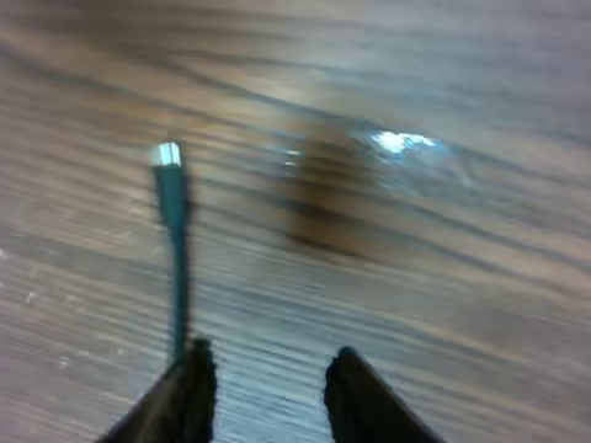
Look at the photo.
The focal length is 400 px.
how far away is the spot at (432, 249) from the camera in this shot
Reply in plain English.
The range from the camera to the spot at (432, 249) is 13.2 centimeters.

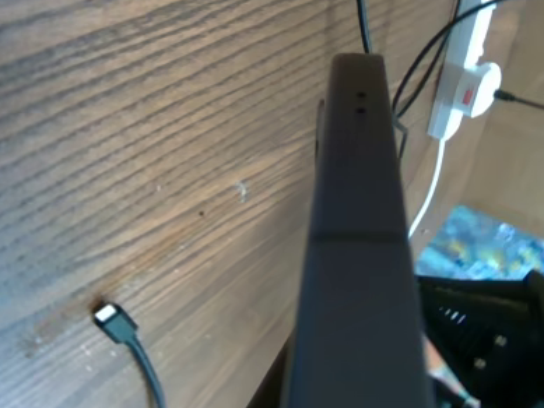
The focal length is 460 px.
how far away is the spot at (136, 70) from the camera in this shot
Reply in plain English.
The range from the camera to the spot at (136, 70) is 17.6 centimeters.

